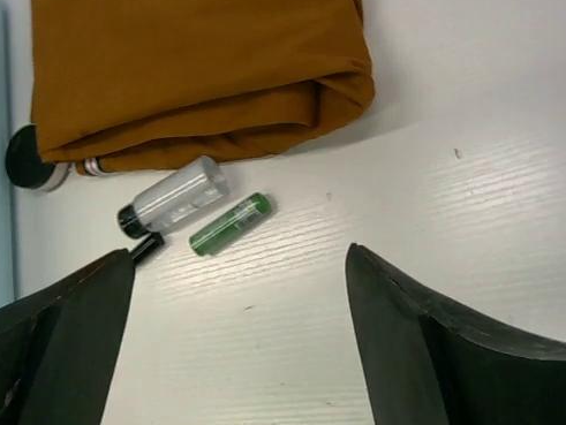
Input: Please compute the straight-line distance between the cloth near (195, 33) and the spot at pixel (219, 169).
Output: About 4.1 in
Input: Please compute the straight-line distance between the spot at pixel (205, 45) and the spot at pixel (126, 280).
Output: About 8.7 in
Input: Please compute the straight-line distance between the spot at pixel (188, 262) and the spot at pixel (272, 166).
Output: About 4.1 in
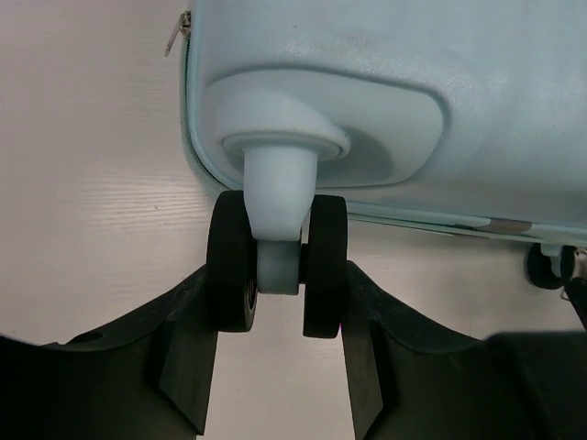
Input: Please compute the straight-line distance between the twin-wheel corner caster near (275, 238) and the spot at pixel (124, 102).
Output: About 10.3 in
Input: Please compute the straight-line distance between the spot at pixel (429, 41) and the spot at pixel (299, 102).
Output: About 1.6 in
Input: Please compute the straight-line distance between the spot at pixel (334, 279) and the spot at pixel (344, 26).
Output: About 3.0 in
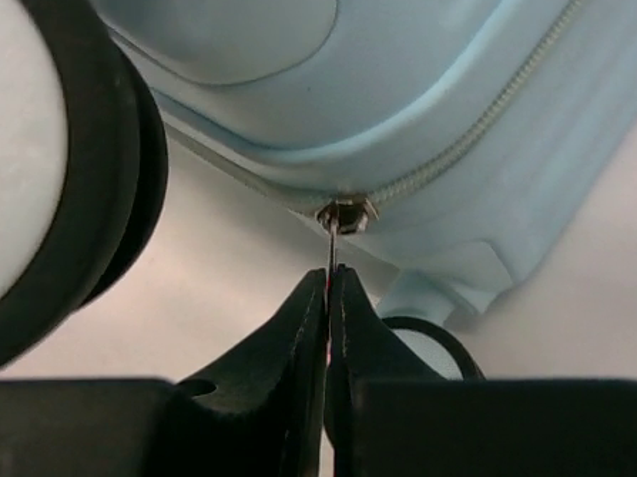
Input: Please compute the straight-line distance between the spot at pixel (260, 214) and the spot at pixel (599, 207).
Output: About 6.9 in
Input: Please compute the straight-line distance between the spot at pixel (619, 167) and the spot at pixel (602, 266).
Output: About 1.8 in
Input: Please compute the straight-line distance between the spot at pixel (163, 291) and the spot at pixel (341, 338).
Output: About 9.9 in
